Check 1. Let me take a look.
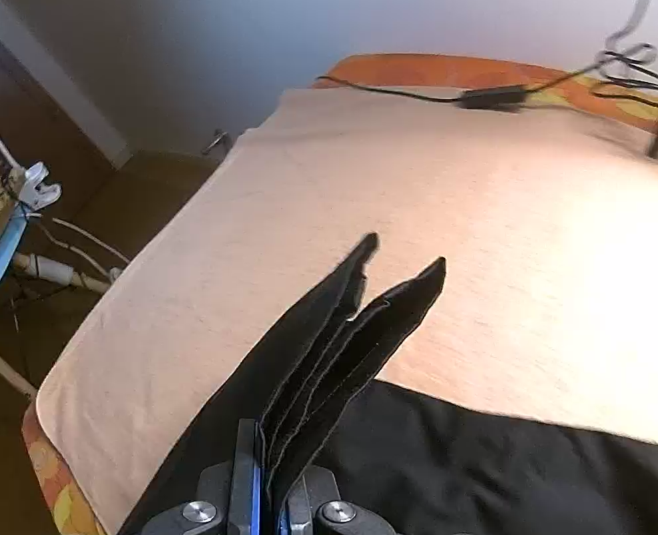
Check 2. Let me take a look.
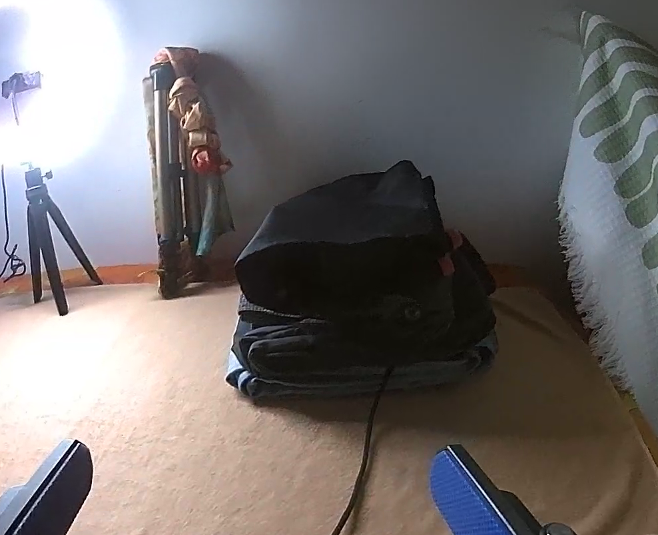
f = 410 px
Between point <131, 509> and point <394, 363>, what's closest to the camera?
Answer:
Point <131, 509>
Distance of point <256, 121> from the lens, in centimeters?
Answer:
52.0 cm
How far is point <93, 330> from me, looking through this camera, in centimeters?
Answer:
43.6 cm
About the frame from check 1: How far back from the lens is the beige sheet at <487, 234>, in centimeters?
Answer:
26.7 cm
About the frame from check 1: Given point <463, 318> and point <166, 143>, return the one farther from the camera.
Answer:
Point <166, 143>
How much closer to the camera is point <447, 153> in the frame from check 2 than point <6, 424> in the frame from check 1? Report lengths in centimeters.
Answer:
32.3 cm
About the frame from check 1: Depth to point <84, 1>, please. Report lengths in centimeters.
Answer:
73.0 cm
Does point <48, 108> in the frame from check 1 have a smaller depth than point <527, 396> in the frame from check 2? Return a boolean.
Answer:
False
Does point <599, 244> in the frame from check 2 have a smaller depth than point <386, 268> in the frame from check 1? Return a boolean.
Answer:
False
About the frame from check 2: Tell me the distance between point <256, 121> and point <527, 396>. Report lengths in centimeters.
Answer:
45.5 cm
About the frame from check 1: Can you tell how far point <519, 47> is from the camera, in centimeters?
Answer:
37.5 cm
